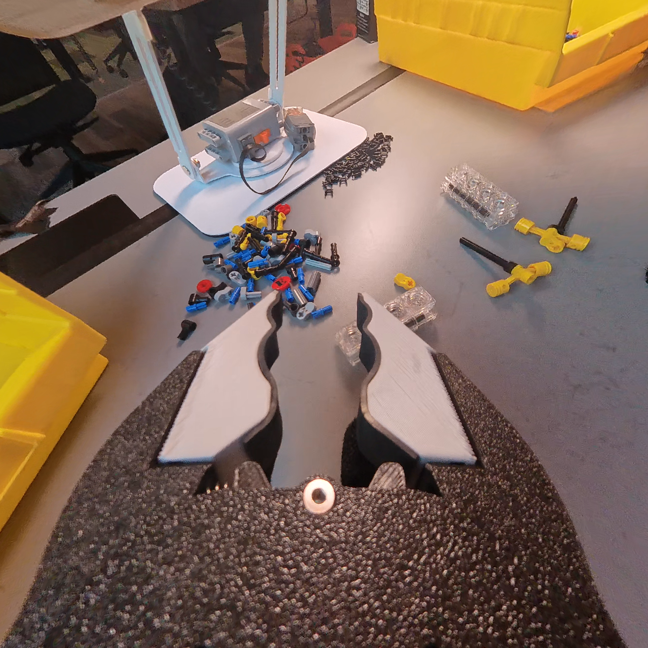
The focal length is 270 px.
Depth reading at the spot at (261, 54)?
78.8 in

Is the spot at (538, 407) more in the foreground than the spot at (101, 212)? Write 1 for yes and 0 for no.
1

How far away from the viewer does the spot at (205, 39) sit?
56.9 in

